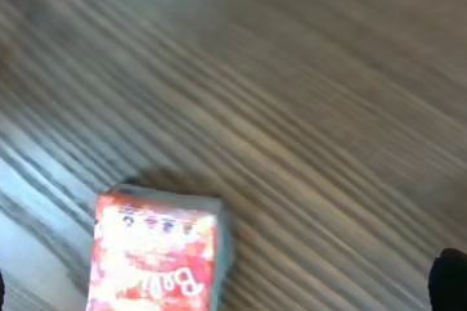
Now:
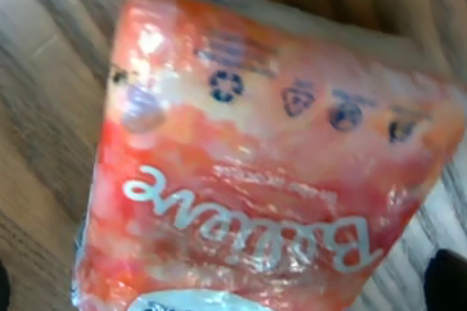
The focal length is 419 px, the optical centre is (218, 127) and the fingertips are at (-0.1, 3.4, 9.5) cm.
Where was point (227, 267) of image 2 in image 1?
[142, 299]
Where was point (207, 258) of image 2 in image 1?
[134, 296]
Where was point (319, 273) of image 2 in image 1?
[178, 296]
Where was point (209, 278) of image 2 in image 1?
[136, 306]
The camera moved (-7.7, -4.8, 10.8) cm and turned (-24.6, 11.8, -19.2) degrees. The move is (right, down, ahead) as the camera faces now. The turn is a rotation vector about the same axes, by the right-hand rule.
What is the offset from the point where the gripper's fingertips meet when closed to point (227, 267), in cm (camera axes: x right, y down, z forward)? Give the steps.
Match in image 1: (142, 299)
Lens distortion: small
Corrected for the turn = (142, 299) rotated by (24.6, -11.8, 19.2) degrees = (33, 69)
Disparity in y = 69 - 267 = -198 px
Pixels from centre = 69 - 127 = -58 px
Depth = (focal length · move down - pixels from centre · move ahead) / disparity = (419 · (-4.8) - (-58) · 10.8) / (-198) = (-2011.2 - (-626.4)) / (-198) = -1384.8 / (-198) = 7.0 cm
Right of the camera = (x - centre x) · depth / focal length = (227 - 218) · 7.0 / 419 = 0.2 cm
Down from the camera = (y - centre y) · depth / focal length = (267 - 127) · 7.0 / 419 = 2.3 cm
Offset = (right, down, depth) - fingertips = (0.2, 2.3, 7.0) - (-0.1, 3.4, 9.5) = (0.3, -1.1, -2.5) cm
Between the fingers? no
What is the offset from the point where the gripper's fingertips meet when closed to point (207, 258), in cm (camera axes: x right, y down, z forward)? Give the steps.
Match in image 1: (134, 296)
Lens distortion: small
Corrected for the turn = (134, 296) rotated by (24.6, -11.8, 19.2) degrees = (25, 64)
Disparity in y = 64 - 258 = -194 px
Pixels from centre = 64 - 127 = -63 px
Depth = (focal length · move down - pixels from centre · move ahead) / disparity = (419 · (-4.8) - (-63) · 10.8) / (-194) = (-2011.2 - (-680.4)) / (-194) = -1330.8 / (-194) = 6.9 cm
Right of the camera = (x - centre x) · depth / focal length = (207 - 218) · 6.9 / 419 = -0.2 cm
Down from the camera = (y - centre y) · depth / focal length = (258 - 127) · 6.9 / 419 = 2.2 cm
Offset = (right, down, depth) - fingertips = (-0.2, 2.2, 6.9) - (-0.1, 3.4, 9.5) = (-0.1, -1.2, -2.6) cm
Between the fingers? no
